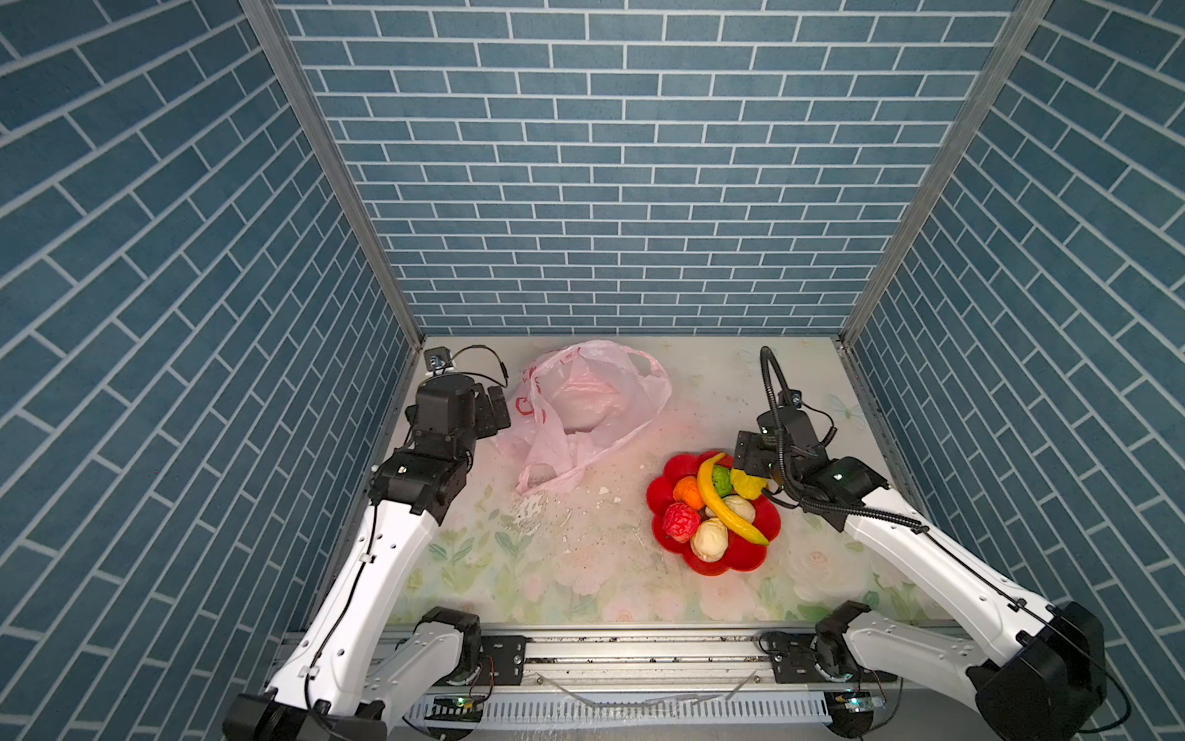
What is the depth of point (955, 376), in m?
0.889
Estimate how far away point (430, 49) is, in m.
0.762
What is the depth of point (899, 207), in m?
0.988
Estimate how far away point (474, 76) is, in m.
0.792
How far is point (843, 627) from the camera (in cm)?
65.1
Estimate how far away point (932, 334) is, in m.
0.953
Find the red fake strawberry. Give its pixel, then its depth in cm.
(680, 520), 83.3 cm
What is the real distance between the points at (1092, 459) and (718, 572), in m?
0.560
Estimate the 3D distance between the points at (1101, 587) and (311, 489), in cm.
125.3
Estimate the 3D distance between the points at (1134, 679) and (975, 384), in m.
0.452
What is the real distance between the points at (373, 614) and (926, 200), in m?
1.181
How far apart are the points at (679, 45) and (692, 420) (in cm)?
73.2
